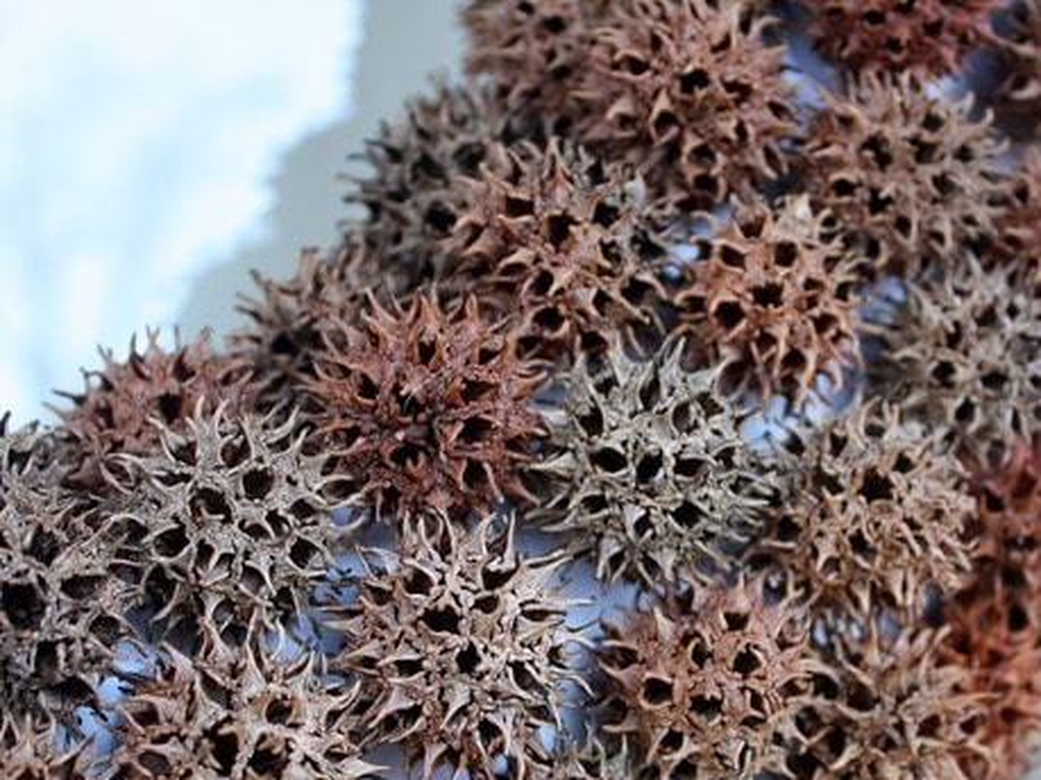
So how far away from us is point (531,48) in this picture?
37.3 centimeters.
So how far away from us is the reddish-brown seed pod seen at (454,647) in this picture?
31.8 centimeters.
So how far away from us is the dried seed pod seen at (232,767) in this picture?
30.9 centimeters.
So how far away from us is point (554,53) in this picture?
37.1 centimeters.
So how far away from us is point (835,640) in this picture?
35.0 centimeters.
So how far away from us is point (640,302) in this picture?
35.1 centimeters.
